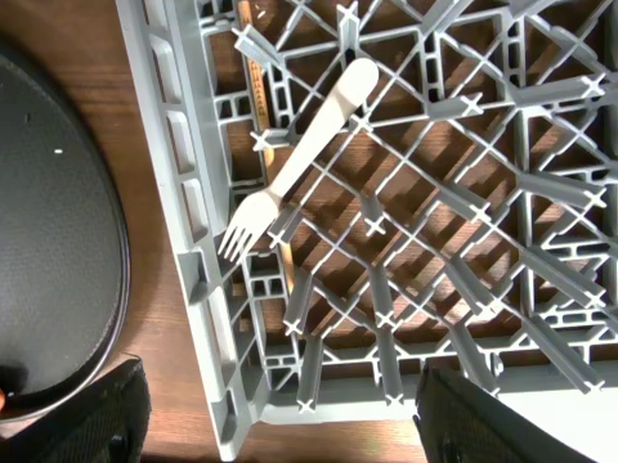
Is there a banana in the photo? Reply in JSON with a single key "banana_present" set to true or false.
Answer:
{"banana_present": false}
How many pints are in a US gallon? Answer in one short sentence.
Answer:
There are 8 pints in a US gallon.
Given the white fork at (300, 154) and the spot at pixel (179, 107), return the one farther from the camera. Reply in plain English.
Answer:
The white fork at (300, 154), it's more distant.
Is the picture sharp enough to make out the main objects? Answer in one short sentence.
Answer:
Yes, the main objects are clear enough to make out.
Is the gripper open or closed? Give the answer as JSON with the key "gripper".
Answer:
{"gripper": "open"}
